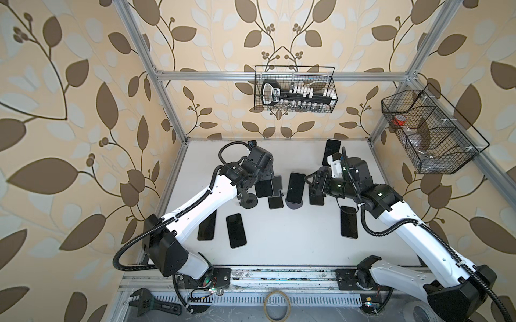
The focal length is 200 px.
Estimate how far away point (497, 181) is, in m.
0.559
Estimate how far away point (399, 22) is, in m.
0.782
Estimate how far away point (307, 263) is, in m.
0.793
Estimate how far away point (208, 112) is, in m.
1.130
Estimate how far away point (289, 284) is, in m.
0.747
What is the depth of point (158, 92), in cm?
98.5
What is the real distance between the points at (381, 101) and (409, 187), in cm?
44.6
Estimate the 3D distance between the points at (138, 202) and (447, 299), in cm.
102.5
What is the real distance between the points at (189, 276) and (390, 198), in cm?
74.3
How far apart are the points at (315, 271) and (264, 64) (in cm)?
91.1
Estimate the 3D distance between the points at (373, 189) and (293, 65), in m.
0.665
